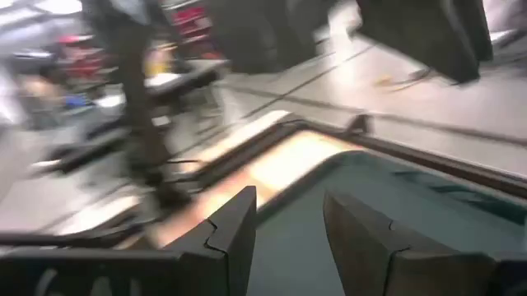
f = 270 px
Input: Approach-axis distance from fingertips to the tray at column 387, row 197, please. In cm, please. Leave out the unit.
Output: 26.7
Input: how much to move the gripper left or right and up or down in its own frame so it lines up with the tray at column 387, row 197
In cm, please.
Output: 18.1 to the right / 16.1 down
